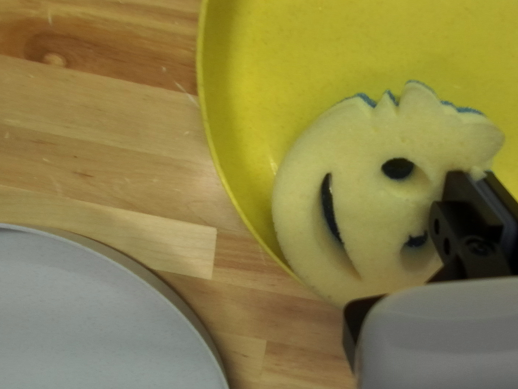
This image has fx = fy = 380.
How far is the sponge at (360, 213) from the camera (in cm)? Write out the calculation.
True size ≈ 10.2 cm
Endpoints: (319, 293), (428, 86)
Size in pixels = √((428 - 319)² + (293 - 86)²) = 234 px
Depth = focal length · true size / size in pixels = 380 · 10.2 / 234 = 16.6 cm
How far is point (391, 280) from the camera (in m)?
0.173
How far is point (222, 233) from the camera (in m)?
0.220
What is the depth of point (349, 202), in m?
0.161
